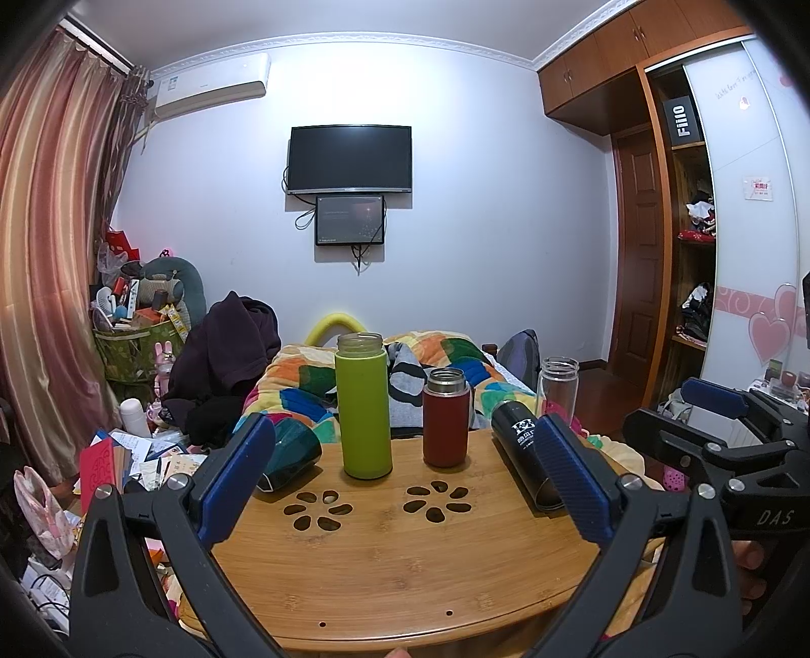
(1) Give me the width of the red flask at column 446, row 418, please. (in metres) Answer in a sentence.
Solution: The estimated width of the red flask at column 446, row 418 is 0.059 metres.
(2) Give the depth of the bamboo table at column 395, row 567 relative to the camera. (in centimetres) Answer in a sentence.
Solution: From the lens, the bamboo table at column 395, row 567 is about 21.9 centimetres away.
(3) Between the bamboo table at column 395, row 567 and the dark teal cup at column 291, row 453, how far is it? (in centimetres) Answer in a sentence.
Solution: As the crow flies, the dark teal cup at column 291, row 453 to the bamboo table at column 395, row 567 is 18.5 centimetres.
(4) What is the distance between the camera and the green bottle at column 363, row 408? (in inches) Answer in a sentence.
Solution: The camera sees the green bottle at column 363, row 408 at a depth of 13.8 inches.
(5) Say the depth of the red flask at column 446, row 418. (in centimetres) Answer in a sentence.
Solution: In camera coordinates, the red flask at column 446, row 418 has a depth of 37.3 centimetres.
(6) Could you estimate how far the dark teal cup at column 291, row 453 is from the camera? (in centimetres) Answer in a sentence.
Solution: In camera coordinates, the dark teal cup at column 291, row 453 has a depth of 33.7 centimetres.
